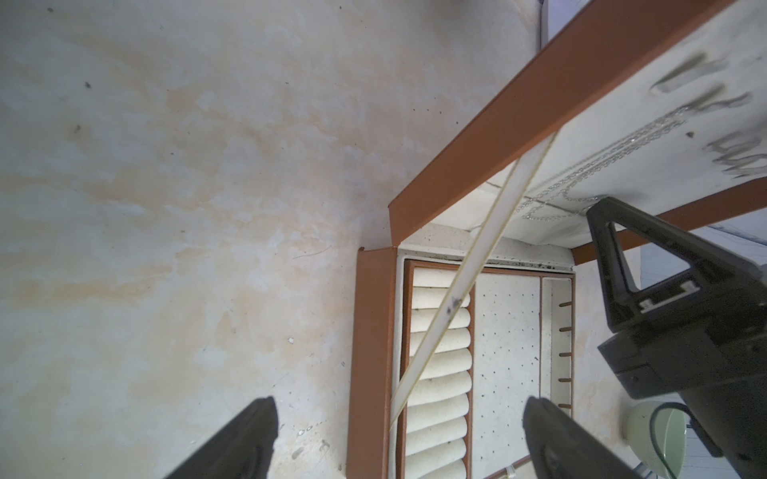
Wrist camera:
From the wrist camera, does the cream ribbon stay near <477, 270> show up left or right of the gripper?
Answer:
Confirmed: right.
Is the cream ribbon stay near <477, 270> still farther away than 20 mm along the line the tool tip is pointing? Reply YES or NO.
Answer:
YES
